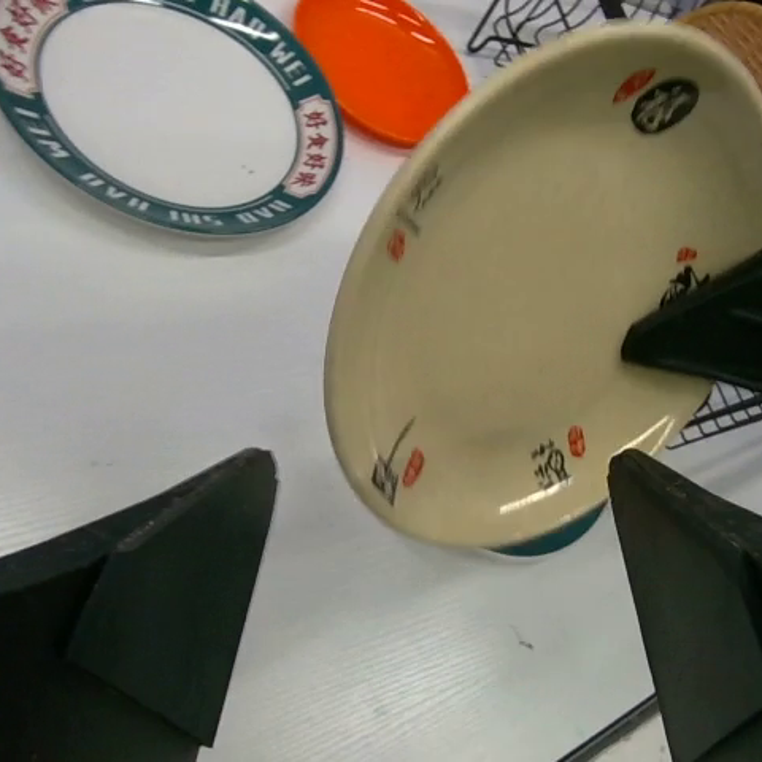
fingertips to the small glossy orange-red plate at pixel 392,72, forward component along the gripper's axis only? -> Something like 42.6 centimeters.
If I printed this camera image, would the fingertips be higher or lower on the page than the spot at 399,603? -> The fingertips are higher in the camera image.
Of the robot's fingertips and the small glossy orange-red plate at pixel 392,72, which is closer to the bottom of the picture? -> The robot's fingertips are closer to the bottom edge than the small glossy orange-red plate at pixel 392,72.
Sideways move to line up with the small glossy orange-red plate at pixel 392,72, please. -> Approximately 5.1 centimeters to the left.
